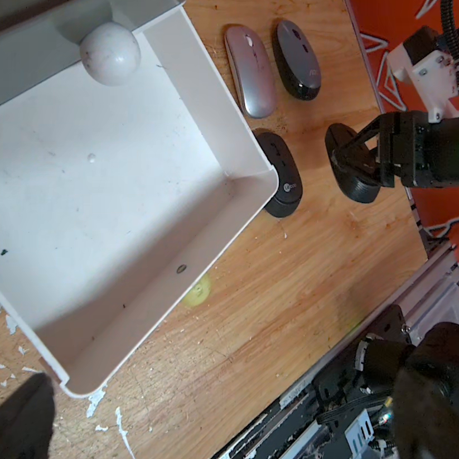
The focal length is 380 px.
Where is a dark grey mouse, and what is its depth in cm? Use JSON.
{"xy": [296, 60], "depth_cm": 50.0}
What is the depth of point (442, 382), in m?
0.395
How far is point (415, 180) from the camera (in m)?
0.366
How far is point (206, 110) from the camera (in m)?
0.318
